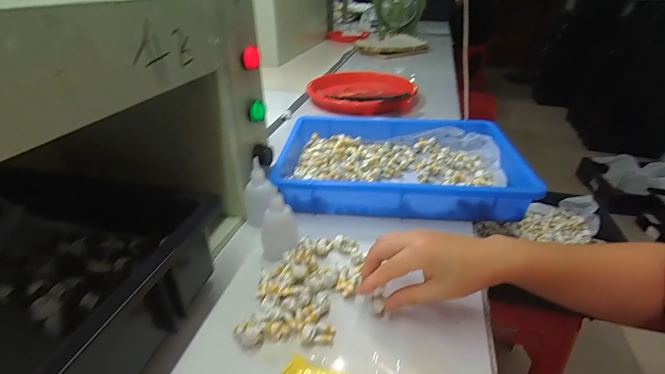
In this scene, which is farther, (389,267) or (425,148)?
(425,148)

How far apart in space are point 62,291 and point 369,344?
0.301 m

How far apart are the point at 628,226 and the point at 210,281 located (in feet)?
6.261

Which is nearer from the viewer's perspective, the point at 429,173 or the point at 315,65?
the point at 429,173

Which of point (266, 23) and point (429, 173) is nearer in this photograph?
point (429, 173)

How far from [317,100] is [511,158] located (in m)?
0.487

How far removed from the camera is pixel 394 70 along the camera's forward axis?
131.9 cm

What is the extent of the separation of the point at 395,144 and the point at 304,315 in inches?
15.34

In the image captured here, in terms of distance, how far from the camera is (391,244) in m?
0.331

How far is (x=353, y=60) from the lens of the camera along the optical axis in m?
1.253

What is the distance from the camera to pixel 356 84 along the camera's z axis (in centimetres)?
97.1

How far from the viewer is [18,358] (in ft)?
0.958

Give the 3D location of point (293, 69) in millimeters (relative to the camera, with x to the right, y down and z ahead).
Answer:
(-143, -430, 1227)

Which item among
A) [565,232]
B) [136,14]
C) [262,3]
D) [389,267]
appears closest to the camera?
[136,14]

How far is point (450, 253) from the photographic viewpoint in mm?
297

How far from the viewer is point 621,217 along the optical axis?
5.154 ft

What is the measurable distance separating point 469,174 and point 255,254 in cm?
36.6

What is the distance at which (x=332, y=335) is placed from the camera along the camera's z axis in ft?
1.057

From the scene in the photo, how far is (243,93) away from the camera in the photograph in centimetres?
42.8

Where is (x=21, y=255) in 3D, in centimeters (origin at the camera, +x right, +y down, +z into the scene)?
(-34.2, 7.5, 36.9)

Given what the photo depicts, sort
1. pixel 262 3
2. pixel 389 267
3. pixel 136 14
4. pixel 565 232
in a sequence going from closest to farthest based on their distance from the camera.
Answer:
1. pixel 136 14
2. pixel 389 267
3. pixel 565 232
4. pixel 262 3

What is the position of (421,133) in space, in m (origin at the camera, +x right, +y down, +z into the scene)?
(0.167, -0.099, 0.630)

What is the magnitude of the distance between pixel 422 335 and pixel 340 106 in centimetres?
59.0
